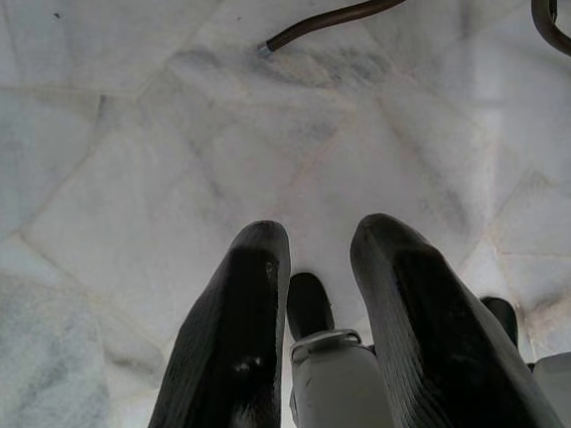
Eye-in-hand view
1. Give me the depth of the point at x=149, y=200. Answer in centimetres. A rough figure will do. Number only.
71
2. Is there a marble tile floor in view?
yes
